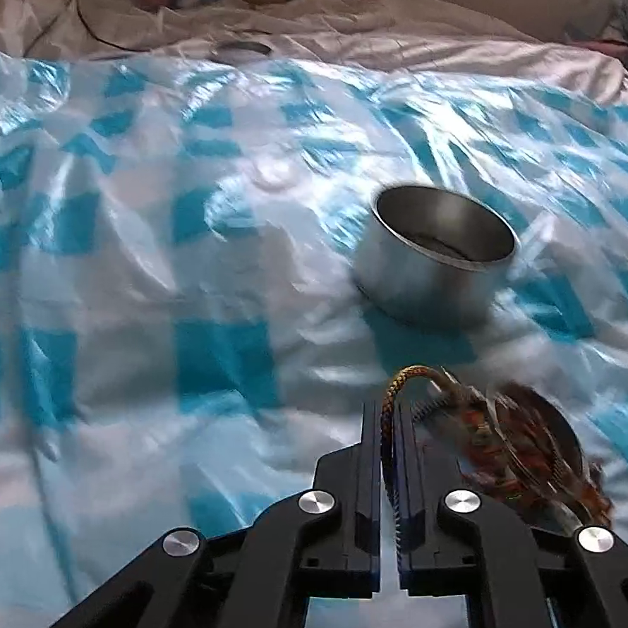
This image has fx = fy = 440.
For someone facing the lens head-on, which arm, right or left, could reach the round metal tin @ (432, 271) without crossing their body?
A: right
B: left
B

Which way should the gripper drift, left or right, to steer clear of the round metal tin @ (432, 271)?
A: left
B: right
A

